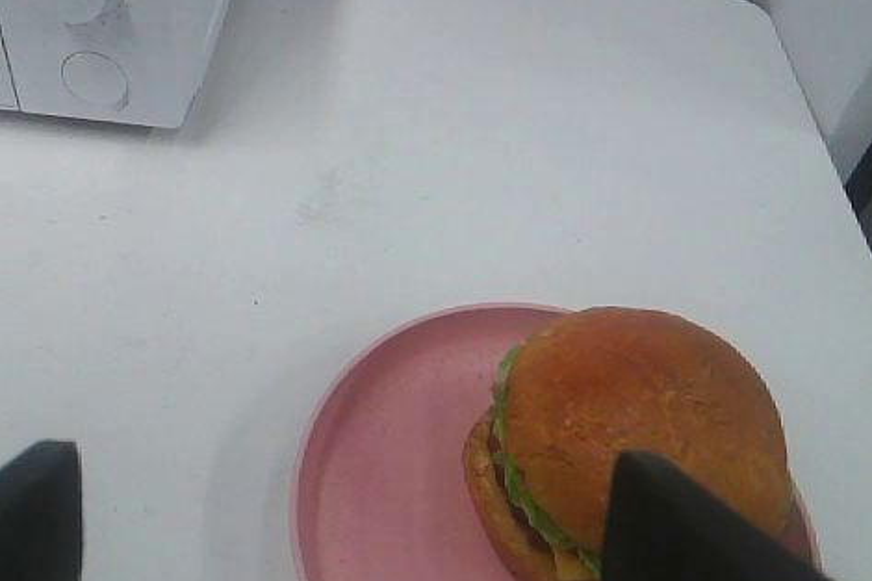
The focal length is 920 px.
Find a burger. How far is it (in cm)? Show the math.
Location: (633, 416)
Opposite edges: (474, 500), (776, 408)
Apparent size = √((776 − 474)² + (500 − 408)²) = 316 px
Physical size ≈ 11.7 cm
Distance = focal length × physical size / apparent size = 920 × 11.7 / 316 = 34.1 cm
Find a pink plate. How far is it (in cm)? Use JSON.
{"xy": [394, 511], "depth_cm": 38.1}
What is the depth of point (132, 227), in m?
0.493
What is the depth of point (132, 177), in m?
0.520
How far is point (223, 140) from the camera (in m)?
0.546
